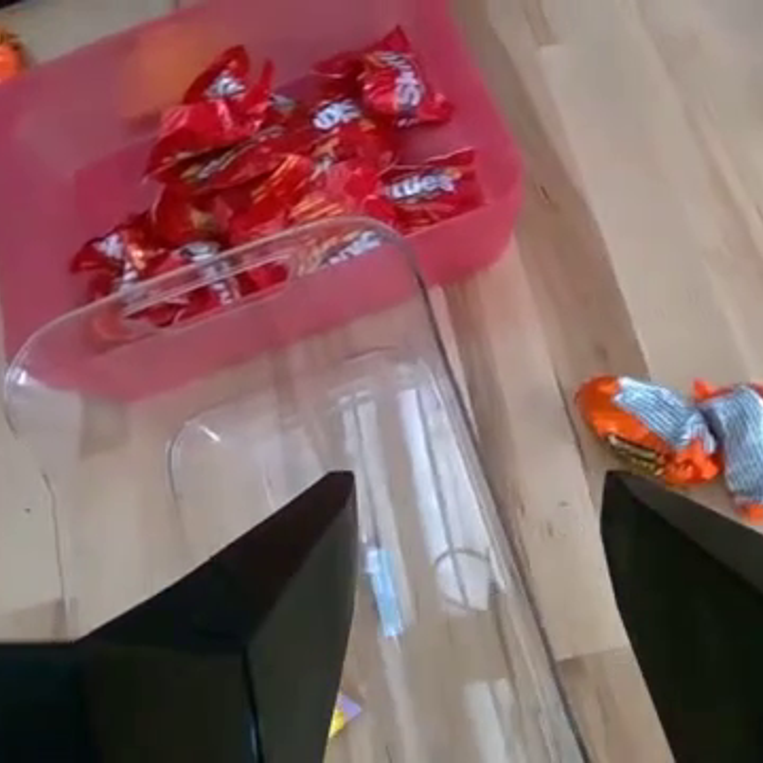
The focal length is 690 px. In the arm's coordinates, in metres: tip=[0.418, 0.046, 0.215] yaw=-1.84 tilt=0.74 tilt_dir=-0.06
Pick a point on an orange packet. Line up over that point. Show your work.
Orange packet: pixel (691, 433)
Going straight down, the gripper lands at: (538, 590)
Gap right in the image ≈ 0.071 m
Gap up in the image ≈ 0.064 m
Image right, in the arm's axes = (cos(yaw), sin(yaw)) = (cos(-1.84), sin(-1.84)) = (-0.266, -0.964)
Image up, in the arm's axes = (-sin(yaw), cos(yaw)) = (0.964, -0.266)
Move = gap right * image right + gap up * image up = 0.071 * (-0.266, -0.964) + 0.064 * (0.964, -0.266) = (0.043, -0.085) m
Goal = tip + move = (0.418, 0.046) + (0.043, -0.085) = (0.461, -0.039) m
Distance to move = sqrt(0.043^2 + (-0.085)^2) = 0.095 m
Lined up already (within 0.02 m)? 0.095 >= 0.02, so no
